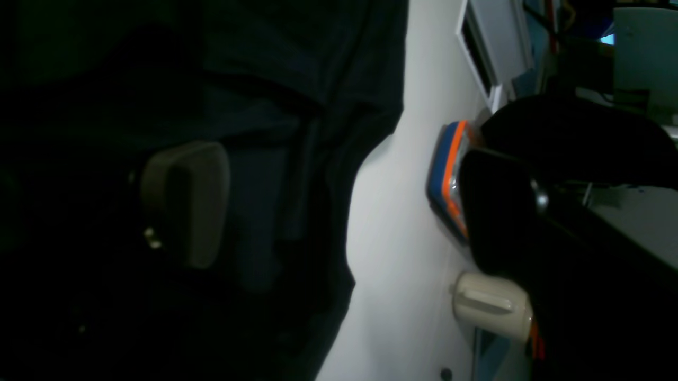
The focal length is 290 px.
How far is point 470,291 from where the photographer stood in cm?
41.2

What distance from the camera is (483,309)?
0.400 meters
